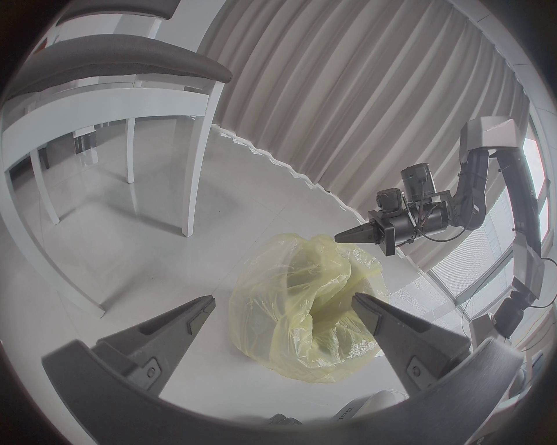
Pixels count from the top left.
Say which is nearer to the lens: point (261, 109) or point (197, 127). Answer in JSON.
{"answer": "point (197, 127)"}
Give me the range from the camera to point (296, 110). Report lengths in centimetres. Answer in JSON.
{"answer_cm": 105.6}
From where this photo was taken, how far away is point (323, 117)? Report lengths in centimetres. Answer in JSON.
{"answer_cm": 102.5}
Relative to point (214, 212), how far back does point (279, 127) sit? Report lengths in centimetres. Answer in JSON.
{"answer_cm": 64.7}
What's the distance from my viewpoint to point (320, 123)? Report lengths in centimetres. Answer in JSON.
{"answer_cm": 105.5}
